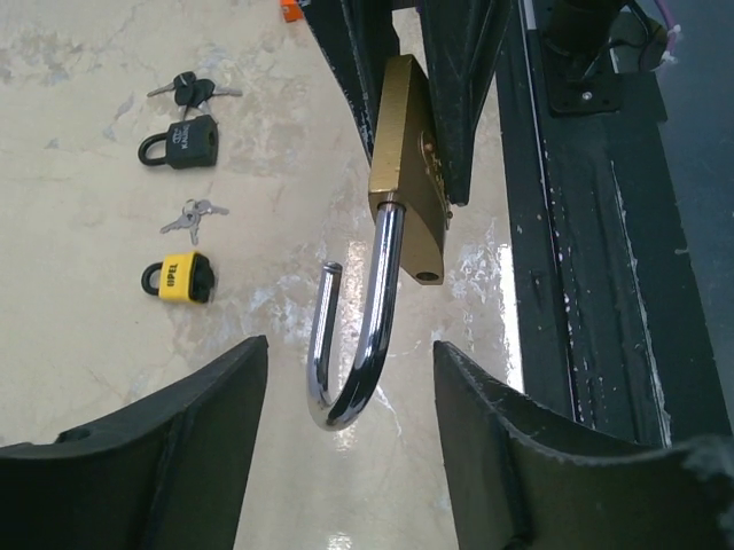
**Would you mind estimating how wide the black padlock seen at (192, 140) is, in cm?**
5.1 centimeters or so.

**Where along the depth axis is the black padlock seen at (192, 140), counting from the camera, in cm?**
I'd say 47.2 centimeters.

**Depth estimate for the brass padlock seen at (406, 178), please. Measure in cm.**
Depth: 12.4 centimeters.

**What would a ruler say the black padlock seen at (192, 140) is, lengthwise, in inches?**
3.5 inches end to end.

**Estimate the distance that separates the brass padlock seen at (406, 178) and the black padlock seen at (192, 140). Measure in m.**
Approximately 0.420 meters.

